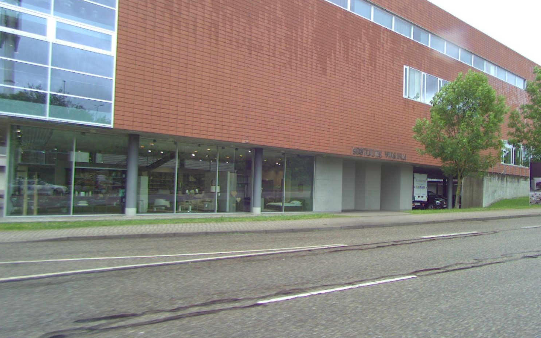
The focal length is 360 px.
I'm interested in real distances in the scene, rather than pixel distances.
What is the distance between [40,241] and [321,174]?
19476 mm

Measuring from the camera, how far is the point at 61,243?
9.56 metres

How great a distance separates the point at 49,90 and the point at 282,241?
12298 mm

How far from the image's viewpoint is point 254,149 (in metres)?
22.9

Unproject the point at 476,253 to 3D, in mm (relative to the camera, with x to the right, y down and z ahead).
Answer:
(4670, 1831, 7892)

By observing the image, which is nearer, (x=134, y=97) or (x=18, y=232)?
(x=18, y=232)

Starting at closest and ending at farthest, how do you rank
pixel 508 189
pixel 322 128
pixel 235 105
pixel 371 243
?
pixel 371 243, pixel 235 105, pixel 322 128, pixel 508 189

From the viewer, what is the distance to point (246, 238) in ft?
33.9

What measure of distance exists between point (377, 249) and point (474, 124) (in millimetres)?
16562

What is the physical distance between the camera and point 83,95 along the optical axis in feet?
53.4

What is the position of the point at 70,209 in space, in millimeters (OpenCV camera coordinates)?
(-9610, 1885, 17760)

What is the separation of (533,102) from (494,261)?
28950 millimetres

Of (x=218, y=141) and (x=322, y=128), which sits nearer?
(x=218, y=141)

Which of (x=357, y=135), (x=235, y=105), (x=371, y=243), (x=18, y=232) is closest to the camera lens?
(x=371, y=243)

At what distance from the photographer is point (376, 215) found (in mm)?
15906

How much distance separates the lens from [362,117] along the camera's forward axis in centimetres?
2630

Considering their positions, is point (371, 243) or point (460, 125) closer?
point (371, 243)

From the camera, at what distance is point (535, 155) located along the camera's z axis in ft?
95.7

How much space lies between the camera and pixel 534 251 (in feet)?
25.7

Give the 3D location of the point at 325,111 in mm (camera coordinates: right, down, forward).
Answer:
(3712, -3722, 24218)

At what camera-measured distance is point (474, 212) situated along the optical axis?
727 inches

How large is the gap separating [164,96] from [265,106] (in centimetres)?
596

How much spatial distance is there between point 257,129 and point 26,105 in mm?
10999
